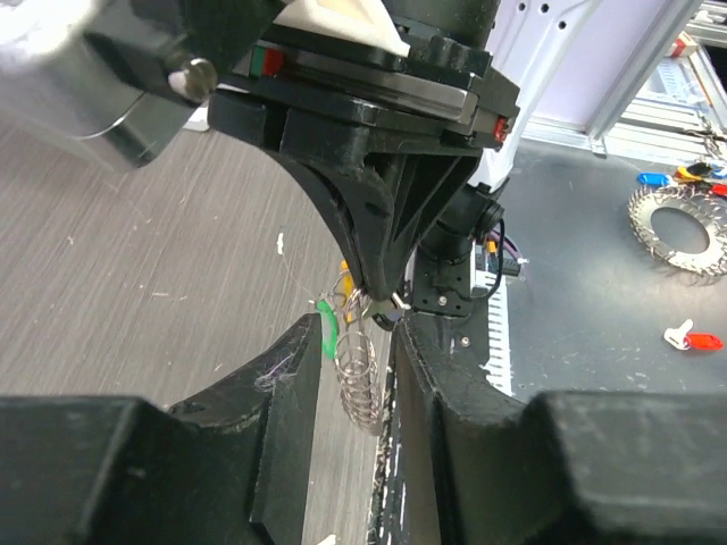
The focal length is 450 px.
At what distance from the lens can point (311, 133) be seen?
0.104m

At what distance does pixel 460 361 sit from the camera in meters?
0.494

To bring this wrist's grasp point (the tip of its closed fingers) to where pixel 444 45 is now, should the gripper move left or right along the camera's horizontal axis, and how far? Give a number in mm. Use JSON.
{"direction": "right", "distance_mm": 20}

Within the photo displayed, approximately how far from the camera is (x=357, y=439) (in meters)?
0.438

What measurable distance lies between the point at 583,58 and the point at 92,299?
73.2 cm

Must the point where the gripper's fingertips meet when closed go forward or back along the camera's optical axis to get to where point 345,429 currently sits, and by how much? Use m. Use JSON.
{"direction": "forward", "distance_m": 0.292}

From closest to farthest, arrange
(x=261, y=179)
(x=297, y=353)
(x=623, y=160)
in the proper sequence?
(x=297, y=353) → (x=261, y=179) → (x=623, y=160)

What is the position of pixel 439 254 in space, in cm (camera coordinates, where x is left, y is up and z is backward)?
(-9.2, 2.4, -54.4)

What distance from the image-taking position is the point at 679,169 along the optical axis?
0.701 meters

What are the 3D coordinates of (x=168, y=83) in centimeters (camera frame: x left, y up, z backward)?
(2.8, 2.7, -6.3)

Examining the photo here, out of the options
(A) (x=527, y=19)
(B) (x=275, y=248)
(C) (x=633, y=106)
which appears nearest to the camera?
(A) (x=527, y=19)

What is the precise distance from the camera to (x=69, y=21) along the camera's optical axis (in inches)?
2.21

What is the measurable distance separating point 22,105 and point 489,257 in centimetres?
55.9

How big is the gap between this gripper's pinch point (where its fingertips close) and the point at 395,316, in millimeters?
71

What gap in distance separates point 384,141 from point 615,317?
544mm

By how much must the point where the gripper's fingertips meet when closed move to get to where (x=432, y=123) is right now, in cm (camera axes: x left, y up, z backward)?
(-2.2, 6.0, 2.3)

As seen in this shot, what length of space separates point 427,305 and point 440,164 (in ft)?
1.203

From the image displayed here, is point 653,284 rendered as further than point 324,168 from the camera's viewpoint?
Yes

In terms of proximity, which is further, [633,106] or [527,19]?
[633,106]

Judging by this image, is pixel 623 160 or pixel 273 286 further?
pixel 623 160

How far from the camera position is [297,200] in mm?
595

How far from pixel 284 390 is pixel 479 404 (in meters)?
0.037

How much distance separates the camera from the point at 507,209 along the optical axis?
2.063 ft

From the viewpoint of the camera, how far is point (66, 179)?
0.570 meters

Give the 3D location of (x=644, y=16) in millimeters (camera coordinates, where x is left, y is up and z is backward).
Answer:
(-381, 350, -596)

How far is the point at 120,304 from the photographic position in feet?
1.595

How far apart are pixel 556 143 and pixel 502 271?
0.297m
